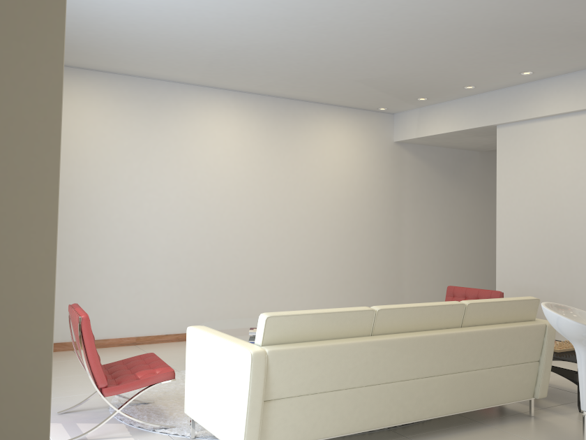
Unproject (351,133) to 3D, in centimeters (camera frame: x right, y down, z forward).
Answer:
(86, -127, 898)

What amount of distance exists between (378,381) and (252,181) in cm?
468

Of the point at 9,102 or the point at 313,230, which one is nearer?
the point at 9,102

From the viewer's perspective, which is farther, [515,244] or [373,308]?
[515,244]

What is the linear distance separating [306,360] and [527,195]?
479cm

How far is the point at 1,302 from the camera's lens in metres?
1.36

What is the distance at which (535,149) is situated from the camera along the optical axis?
724 cm

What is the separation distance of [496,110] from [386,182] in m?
2.16

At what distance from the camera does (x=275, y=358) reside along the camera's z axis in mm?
3446

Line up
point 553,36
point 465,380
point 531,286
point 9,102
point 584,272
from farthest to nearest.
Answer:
1. point 531,286
2. point 584,272
3. point 553,36
4. point 465,380
5. point 9,102

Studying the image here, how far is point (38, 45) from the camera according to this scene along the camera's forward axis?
1393mm

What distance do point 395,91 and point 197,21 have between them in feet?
10.8

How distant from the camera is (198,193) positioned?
7.78 meters

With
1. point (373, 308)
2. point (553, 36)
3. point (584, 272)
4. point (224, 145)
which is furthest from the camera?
point (224, 145)

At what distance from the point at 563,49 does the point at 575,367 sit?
10.8 ft

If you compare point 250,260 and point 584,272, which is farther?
point 250,260

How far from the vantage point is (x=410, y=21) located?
17.1 ft

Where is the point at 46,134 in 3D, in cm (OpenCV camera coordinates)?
(-56, -19, 140)

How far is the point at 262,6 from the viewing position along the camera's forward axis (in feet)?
16.3

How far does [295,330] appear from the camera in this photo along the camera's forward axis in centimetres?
359

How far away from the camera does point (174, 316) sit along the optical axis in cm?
763

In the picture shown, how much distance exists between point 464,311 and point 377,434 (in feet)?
3.40

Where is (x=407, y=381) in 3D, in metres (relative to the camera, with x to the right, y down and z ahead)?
(0.74, 1.04, 3.99)
